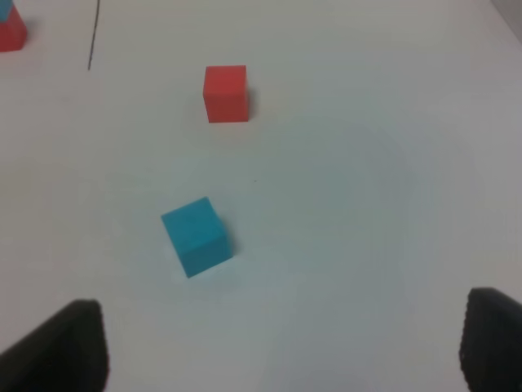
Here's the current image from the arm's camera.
<question>From the camera's view, which way, right or left, would the blue block near (196, 235) need to slide to meet the gripper?</question>
<answer>right</answer>
<question>Treating the picture as a map oriented with south at the top, which is further south: the blue block near (196, 235) or the red block near (226, 93)?</question>
<answer>the red block</answer>
